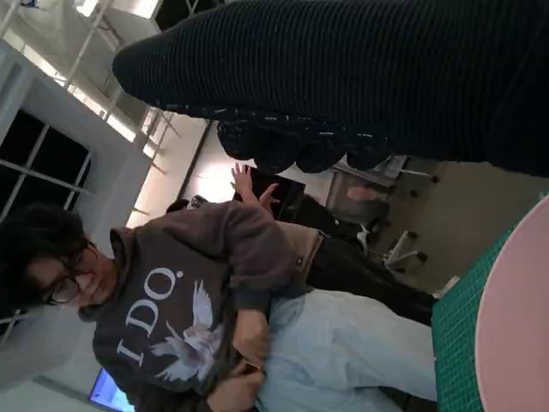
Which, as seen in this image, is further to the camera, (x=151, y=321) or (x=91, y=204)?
(x=91, y=204)

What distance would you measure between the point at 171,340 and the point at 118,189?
2.947 meters

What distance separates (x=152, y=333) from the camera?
78.4 centimetres

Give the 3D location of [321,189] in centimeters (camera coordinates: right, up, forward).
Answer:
(60.0, 19.4, 435.0)

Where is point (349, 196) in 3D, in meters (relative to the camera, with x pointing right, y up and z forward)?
(0.911, 0.103, 4.140)

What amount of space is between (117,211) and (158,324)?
2898mm

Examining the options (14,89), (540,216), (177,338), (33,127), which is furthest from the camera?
(33,127)

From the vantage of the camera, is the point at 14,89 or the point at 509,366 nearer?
the point at 509,366

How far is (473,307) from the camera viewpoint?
42.8 cm

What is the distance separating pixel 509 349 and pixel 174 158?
182.79 inches

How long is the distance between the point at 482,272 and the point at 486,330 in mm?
178

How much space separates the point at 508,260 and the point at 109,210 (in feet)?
11.646

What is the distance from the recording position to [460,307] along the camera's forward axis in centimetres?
45.7

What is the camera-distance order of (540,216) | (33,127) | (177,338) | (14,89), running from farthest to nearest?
(33,127)
(14,89)
(177,338)
(540,216)

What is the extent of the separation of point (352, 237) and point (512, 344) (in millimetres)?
2321

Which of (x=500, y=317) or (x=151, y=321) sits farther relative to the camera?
(x=151, y=321)

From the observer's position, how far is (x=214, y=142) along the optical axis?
15.219 feet

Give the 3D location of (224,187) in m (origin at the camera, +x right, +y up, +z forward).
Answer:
(-0.642, 0.223, 4.504)

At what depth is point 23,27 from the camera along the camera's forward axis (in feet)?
7.957

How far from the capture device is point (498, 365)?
26.9 centimetres

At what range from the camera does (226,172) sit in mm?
4541

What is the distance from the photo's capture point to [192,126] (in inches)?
183.74

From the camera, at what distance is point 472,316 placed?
0.426 metres
